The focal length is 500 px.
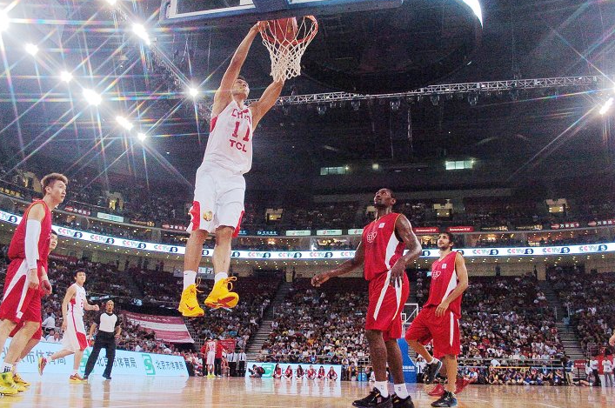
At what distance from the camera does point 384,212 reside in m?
5.18

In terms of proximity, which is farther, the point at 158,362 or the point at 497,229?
the point at 497,229

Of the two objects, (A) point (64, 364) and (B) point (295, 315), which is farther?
(B) point (295, 315)

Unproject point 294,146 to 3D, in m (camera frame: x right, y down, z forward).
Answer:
(-0.85, -3.69, 32.26)

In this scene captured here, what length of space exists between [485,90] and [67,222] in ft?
77.8

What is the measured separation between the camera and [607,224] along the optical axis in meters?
30.0

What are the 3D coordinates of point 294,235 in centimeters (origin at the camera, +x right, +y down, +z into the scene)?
(-90, 213, 3407)

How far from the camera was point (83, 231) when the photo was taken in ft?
95.4

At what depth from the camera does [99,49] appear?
747 inches

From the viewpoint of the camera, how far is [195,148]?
31955mm

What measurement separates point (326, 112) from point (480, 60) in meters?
7.80

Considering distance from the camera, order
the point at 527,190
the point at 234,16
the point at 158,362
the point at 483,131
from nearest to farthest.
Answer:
the point at 234,16
the point at 158,362
the point at 483,131
the point at 527,190

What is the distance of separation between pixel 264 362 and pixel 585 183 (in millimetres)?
24666

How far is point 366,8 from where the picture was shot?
4.35 m

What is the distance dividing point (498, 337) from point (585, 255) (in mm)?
12057

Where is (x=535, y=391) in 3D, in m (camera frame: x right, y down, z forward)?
(5.36, 4.43, 11.91)

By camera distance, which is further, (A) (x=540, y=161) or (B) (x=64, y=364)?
(A) (x=540, y=161)

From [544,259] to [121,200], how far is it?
92.3 feet

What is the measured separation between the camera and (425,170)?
35.3m

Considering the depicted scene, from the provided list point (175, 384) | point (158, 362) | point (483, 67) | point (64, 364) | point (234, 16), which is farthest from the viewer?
point (483, 67)

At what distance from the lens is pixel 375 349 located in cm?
467

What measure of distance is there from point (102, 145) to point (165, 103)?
10204 millimetres

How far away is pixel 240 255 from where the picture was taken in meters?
32.9
